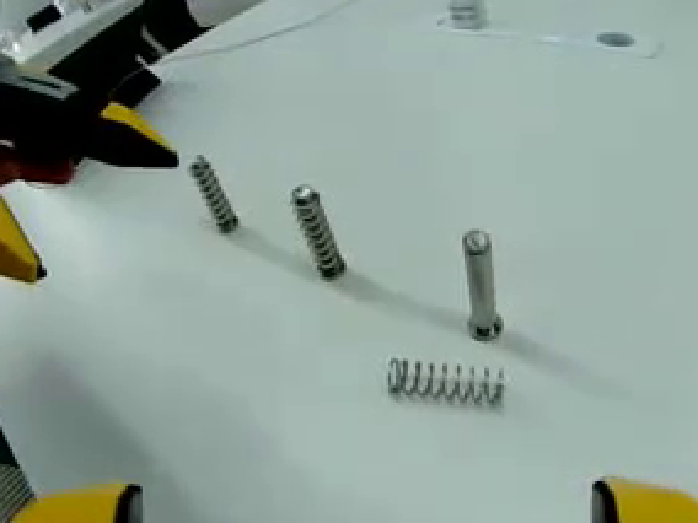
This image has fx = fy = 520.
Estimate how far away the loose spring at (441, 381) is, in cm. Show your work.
True size ~ 5.5 cm
Opposite edges: (386, 375), (506, 390)
Size in the image = sqrt((506 - 386)**2 + (390 - 375)**2) = 121 px
Distance = focal length * true size / size in the image = 520 * 5.5 / 121 = 23.6 cm
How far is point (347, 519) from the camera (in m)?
0.189
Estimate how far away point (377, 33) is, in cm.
60.3
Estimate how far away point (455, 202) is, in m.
0.323
